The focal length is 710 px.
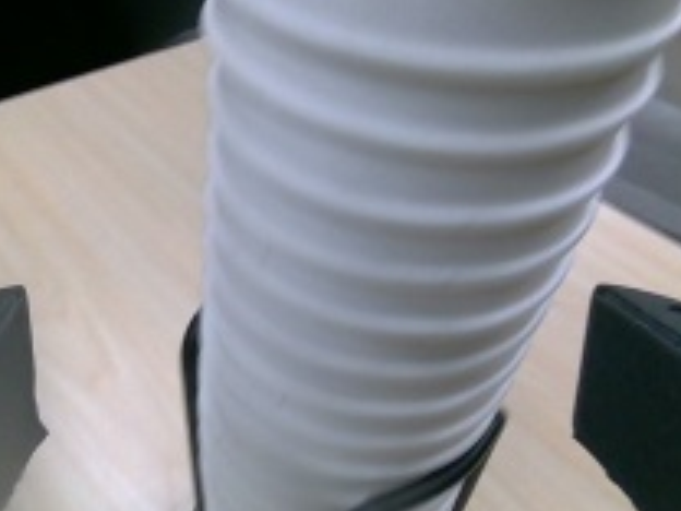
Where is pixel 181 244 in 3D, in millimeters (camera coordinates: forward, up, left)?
(438, 7, 100)

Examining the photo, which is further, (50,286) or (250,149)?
(50,286)

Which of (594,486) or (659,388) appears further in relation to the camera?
(594,486)

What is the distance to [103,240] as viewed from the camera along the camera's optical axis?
0.43 m

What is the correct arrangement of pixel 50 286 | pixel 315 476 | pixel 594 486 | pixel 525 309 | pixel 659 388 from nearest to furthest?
pixel 659 388, pixel 525 309, pixel 315 476, pixel 594 486, pixel 50 286

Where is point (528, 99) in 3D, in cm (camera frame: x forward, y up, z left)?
(11.6, 2.4, -2.8)

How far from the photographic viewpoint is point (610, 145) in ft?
0.45

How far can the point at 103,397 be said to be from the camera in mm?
346

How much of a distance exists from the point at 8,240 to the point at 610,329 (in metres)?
0.41

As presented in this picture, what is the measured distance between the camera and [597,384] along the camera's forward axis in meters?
0.10

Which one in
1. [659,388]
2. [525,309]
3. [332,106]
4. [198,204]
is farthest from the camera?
[198,204]

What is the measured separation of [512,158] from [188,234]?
0.35 metres

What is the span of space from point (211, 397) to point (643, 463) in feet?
0.43

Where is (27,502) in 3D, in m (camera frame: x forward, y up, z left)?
(0.300, -0.111, 0.140)

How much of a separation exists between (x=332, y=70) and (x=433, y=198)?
0.093 ft

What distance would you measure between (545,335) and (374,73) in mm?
331

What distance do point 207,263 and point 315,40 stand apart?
0.253ft

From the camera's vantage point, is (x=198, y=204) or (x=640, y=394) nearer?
(x=640, y=394)

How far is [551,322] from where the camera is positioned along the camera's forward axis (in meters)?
0.42

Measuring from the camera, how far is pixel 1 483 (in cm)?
7.8

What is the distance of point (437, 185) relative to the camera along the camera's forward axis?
12.4 centimetres

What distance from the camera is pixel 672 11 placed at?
0.12 metres

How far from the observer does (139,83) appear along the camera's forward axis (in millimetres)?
573
